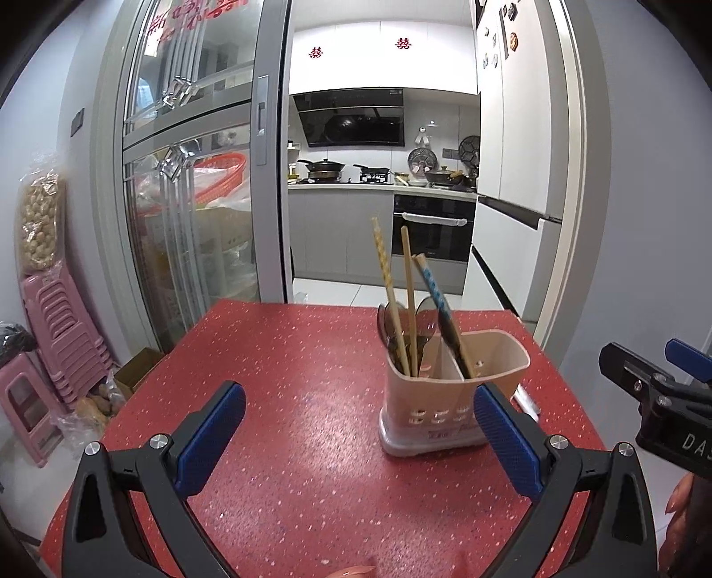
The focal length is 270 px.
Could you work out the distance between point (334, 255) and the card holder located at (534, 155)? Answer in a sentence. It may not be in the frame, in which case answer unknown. unknown
Give the pixel coordinates of a beige two-compartment utensil holder. It may not be in the frame, in which case answer unknown. (450, 400)
